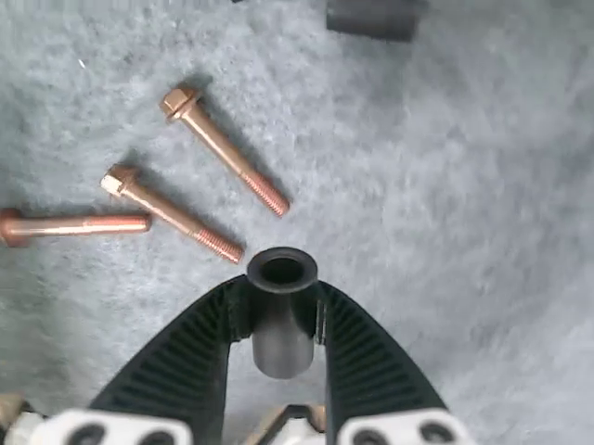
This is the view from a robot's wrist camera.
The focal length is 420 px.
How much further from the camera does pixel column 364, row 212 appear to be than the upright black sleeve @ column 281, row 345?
9.2 centimetres
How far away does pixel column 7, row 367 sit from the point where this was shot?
26.0 centimetres
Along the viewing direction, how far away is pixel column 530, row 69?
18.1 centimetres
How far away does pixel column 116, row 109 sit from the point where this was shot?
19.0 centimetres
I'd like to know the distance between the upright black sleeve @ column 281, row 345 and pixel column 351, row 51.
12.6 centimetres
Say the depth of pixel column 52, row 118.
19.2 centimetres
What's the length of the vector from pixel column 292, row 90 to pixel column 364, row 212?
7.0 centimetres
